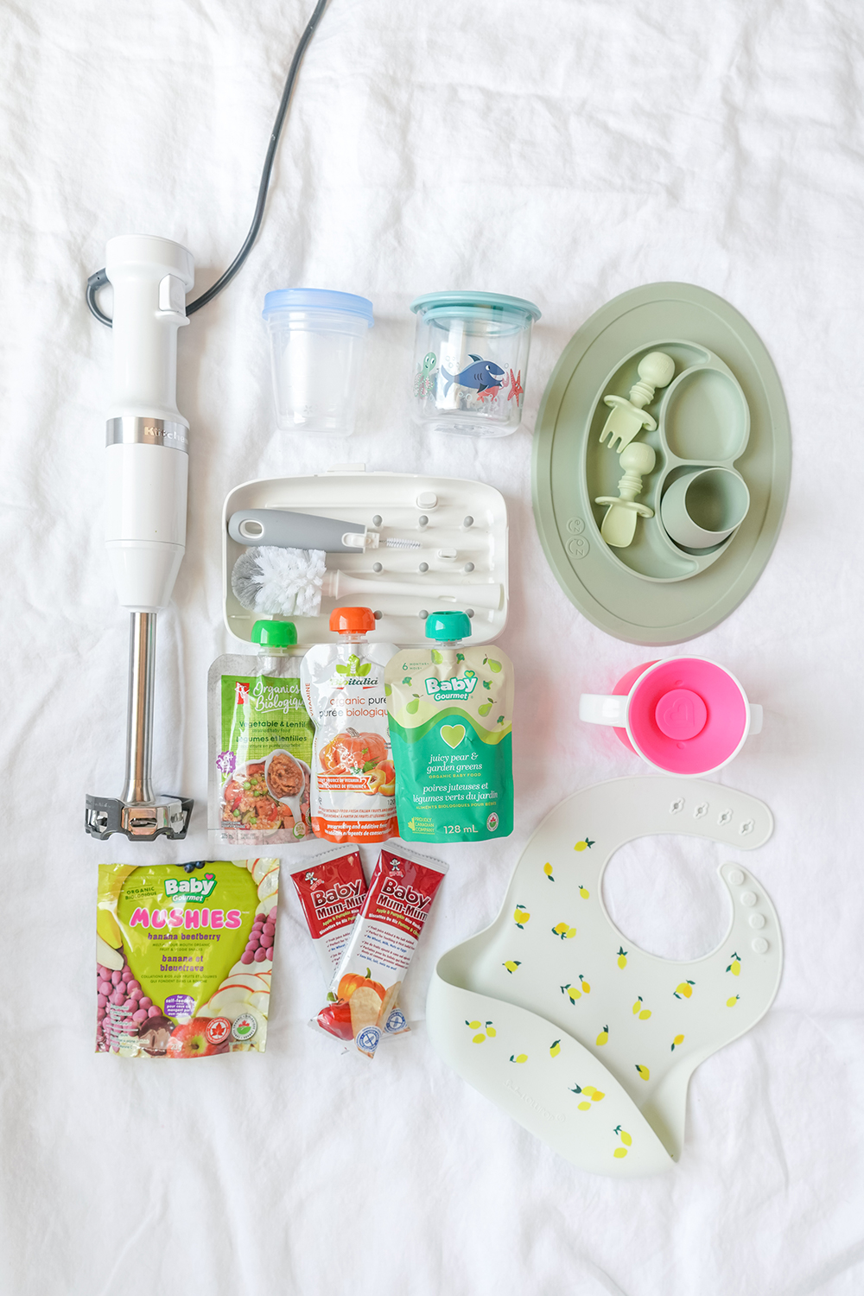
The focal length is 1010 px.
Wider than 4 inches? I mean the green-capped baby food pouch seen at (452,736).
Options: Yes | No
No
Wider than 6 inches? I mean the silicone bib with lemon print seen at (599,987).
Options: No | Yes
Yes
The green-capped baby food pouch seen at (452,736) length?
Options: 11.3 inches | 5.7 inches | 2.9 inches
5.7 inches
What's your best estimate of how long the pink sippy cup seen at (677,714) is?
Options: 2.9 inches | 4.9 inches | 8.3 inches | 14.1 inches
4.9 inches
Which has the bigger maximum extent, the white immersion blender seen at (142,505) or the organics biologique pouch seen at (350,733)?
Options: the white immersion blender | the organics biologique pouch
the white immersion blender
